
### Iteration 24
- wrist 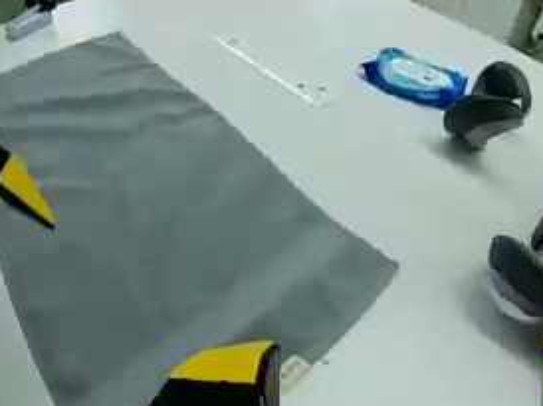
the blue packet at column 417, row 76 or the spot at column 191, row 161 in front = spot at column 191, row 161
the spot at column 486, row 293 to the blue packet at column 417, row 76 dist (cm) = 41.0
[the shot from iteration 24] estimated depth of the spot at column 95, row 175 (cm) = 47.8
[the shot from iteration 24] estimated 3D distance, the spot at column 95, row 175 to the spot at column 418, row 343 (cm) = 39.8

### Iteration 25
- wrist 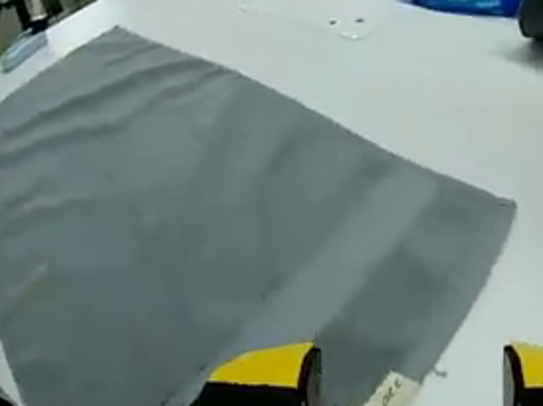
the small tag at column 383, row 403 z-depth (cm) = 19.2
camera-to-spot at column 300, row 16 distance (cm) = 52.7

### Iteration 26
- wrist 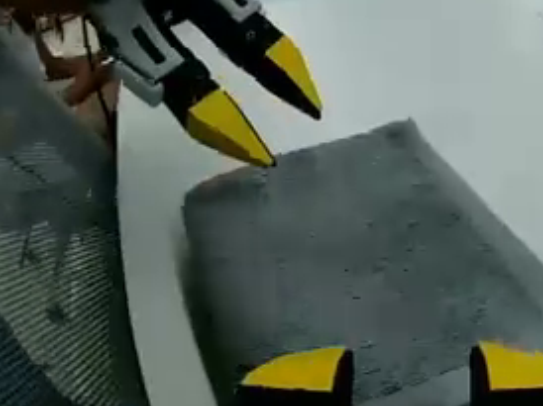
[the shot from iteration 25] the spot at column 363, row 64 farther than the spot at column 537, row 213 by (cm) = 16.9
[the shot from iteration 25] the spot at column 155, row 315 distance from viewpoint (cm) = 26.1
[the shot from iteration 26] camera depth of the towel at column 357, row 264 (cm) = 22.3
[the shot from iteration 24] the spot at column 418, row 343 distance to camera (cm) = 33.8
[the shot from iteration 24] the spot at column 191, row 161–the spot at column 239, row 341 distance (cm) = 23.9
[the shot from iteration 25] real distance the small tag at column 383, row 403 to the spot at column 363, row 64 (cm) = 33.1
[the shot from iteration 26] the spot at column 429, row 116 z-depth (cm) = 32.8
